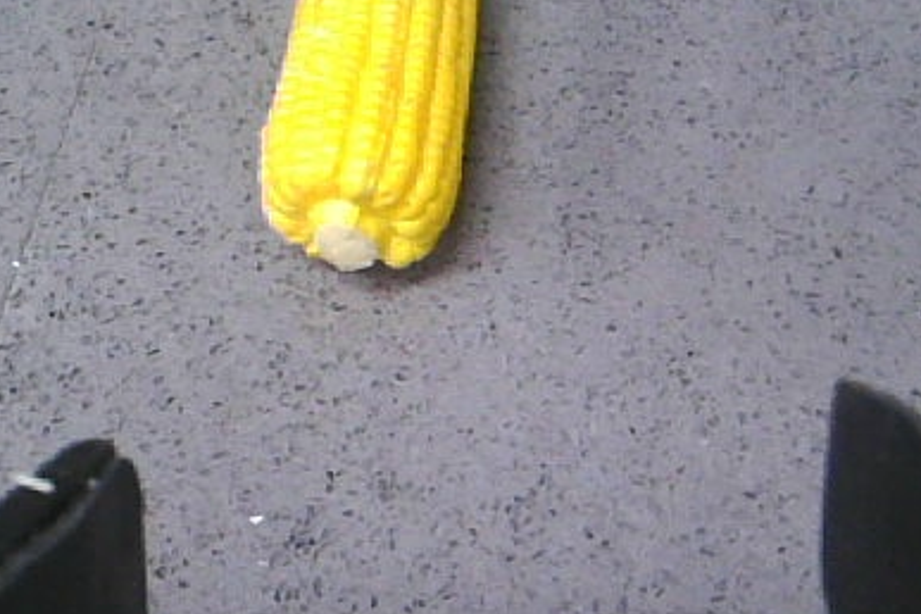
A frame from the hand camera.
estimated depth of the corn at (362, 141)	28 cm.
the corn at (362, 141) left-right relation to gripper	Left.
